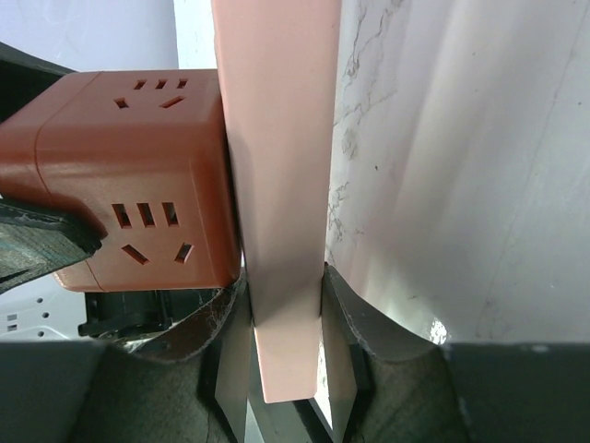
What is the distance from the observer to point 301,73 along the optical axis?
0.081m

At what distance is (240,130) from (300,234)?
3.7 cm

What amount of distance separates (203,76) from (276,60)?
40 mm

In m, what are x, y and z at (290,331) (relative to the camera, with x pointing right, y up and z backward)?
(-0.001, -0.043, -0.142)

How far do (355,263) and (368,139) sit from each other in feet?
0.183

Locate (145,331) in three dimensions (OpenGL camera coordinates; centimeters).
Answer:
(-16.0, -11.8, -38.7)

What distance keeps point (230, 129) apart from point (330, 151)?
26 millimetres

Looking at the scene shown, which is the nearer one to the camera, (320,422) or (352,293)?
(352,293)

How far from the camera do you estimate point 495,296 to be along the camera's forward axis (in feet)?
0.324

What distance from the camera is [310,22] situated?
0.074 meters

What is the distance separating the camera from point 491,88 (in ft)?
0.299

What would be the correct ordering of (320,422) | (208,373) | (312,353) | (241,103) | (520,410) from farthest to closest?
(320,422)
(312,353)
(241,103)
(208,373)
(520,410)

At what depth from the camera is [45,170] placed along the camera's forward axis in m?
0.085

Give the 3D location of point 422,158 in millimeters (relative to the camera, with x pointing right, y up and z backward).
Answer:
(42, 21, -117)

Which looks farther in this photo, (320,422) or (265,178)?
(320,422)

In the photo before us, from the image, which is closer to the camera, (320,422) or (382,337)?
(382,337)

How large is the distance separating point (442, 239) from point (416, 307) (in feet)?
0.099

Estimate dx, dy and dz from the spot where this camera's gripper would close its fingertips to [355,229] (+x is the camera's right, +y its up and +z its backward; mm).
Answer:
(29, 18, -11)

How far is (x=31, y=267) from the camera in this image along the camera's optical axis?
9.5 centimetres

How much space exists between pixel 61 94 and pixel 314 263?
0.298ft

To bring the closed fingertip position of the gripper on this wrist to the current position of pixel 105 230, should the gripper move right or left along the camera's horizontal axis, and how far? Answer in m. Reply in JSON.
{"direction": "left", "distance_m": 0.048}

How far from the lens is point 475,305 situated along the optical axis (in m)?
0.105

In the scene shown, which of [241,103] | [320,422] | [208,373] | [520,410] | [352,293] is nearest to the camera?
[520,410]

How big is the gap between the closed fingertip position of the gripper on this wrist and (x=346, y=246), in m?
0.035

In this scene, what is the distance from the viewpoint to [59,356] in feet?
0.111

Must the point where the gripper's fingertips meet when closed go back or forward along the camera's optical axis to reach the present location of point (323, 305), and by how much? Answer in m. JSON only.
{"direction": "back", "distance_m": 0.022}

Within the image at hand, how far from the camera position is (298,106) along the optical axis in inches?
3.35
